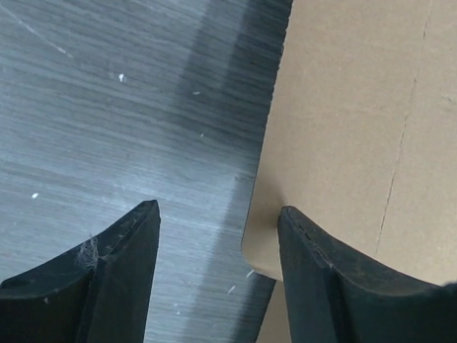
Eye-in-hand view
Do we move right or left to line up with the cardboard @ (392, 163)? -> right
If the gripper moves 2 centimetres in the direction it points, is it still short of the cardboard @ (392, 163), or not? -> yes
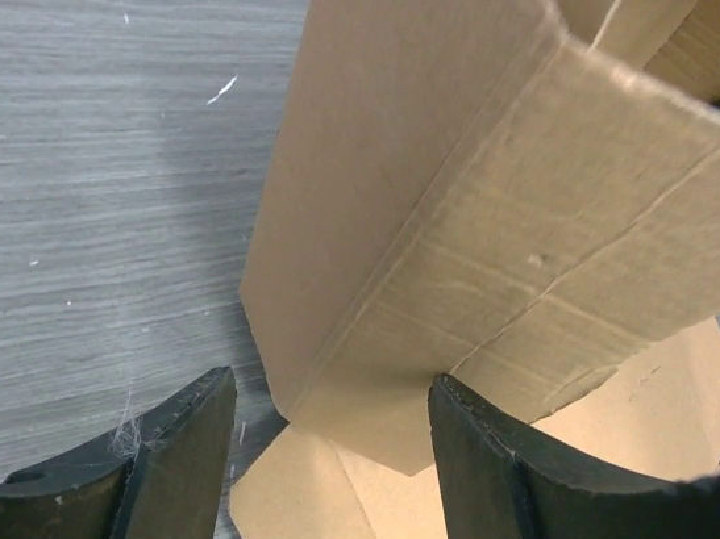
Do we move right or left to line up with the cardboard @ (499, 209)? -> right
